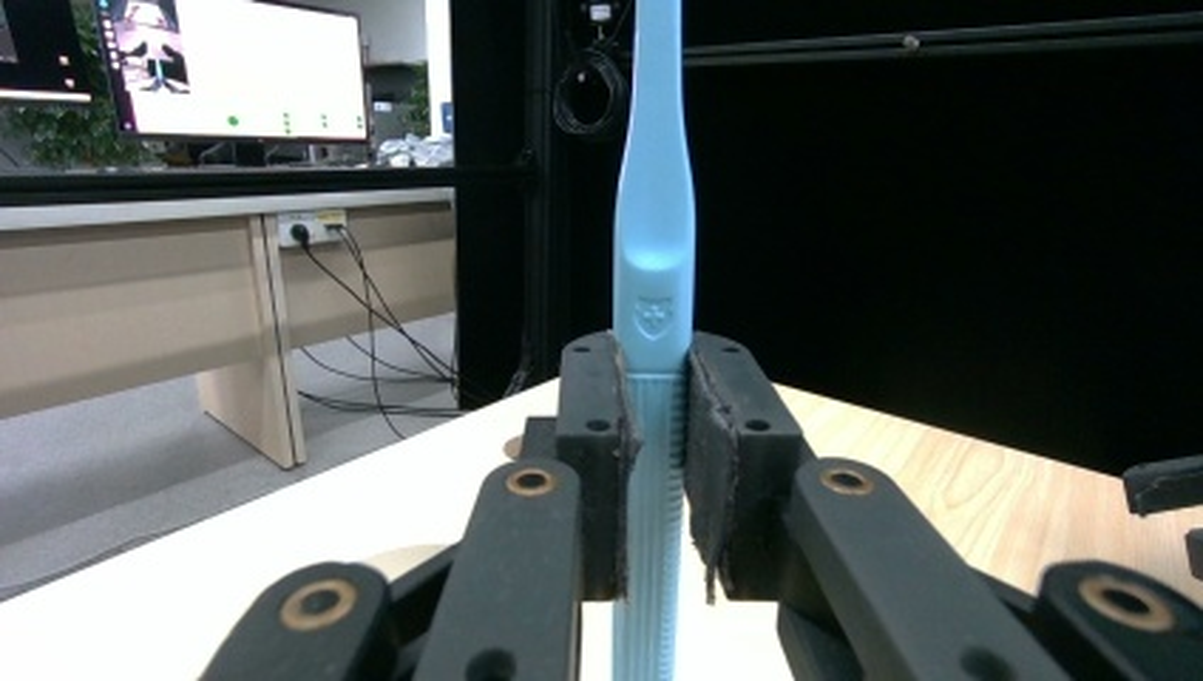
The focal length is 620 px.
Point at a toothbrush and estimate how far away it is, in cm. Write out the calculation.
Position in the image: (653, 211)
Opposite edges: (619, 340), (688, 340)
Span in pixels = 688 − 619 = 69 px
Real span ≈ 1.1 cm
Depth = focal length × real span / span in pixels = 620 × 1.1 / 69 = 9.9 cm
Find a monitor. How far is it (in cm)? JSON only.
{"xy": [231, 69], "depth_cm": 152.8}
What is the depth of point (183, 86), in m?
1.466
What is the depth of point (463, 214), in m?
1.405
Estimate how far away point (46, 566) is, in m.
1.255
